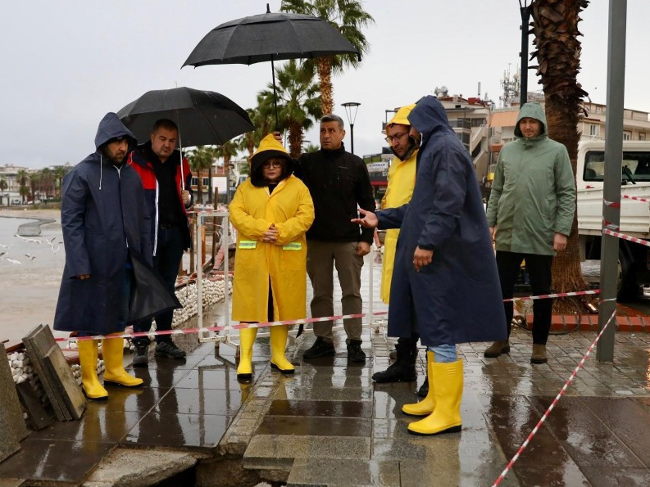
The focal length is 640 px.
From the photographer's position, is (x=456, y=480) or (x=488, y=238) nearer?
(x=456, y=480)

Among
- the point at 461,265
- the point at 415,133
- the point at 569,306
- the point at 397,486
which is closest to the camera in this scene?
the point at 397,486

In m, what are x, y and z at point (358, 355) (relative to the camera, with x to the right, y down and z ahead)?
(0.28, 0.94, 5.37)

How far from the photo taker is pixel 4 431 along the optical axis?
3.33m

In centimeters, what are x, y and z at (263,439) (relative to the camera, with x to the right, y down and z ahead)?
(-34, 108, 351)

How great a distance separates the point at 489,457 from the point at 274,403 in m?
1.49

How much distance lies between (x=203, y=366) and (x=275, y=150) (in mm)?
1885

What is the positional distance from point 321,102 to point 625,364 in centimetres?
2385

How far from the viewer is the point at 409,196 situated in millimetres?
4562

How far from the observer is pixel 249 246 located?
15.8ft

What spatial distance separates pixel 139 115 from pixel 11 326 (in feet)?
25.3

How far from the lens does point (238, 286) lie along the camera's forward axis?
16.0ft

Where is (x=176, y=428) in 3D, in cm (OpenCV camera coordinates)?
(-88, 109, 374)

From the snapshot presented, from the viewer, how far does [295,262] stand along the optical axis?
15.9ft

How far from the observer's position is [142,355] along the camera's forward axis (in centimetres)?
535

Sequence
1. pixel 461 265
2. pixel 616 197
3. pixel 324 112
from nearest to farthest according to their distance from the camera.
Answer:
1. pixel 461 265
2. pixel 616 197
3. pixel 324 112

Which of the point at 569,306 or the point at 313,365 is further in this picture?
the point at 569,306

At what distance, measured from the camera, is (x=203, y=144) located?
6061mm

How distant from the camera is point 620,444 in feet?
11.5

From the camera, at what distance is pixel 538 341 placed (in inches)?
210

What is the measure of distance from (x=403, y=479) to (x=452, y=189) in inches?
59.4

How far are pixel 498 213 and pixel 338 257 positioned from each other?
4.41ft

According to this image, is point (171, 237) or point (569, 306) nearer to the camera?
point (171, 237)
